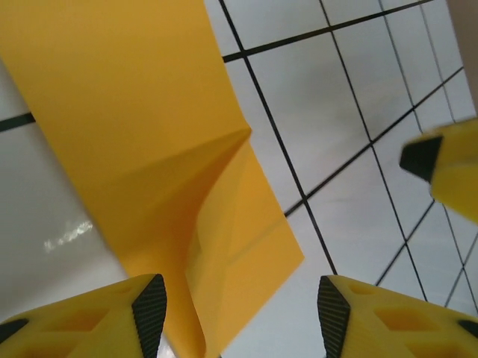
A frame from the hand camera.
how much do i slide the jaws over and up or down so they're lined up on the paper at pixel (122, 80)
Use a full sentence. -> The end effector points straight at the paper after shifting 5.4 cm to the left and 5.4 cm up.
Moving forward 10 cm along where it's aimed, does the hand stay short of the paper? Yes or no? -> no
